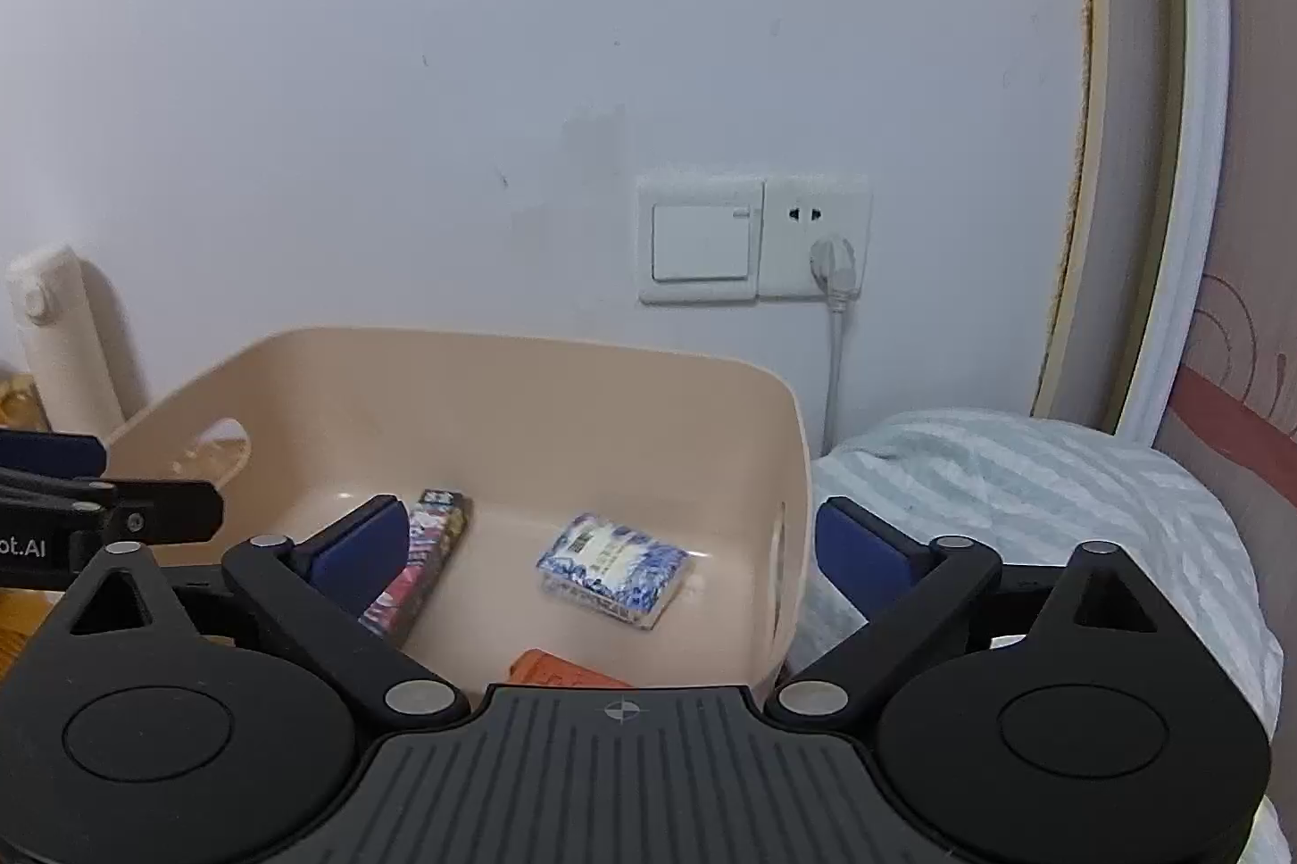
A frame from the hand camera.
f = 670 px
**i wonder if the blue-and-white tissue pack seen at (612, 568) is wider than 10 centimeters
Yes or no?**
No

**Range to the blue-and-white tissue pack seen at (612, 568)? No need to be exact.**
Approximately 31 centimeters.

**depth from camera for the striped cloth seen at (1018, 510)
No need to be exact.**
It's 31 centimeters away.

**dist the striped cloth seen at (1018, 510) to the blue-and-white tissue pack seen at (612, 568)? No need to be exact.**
It's about 22 centimeters.

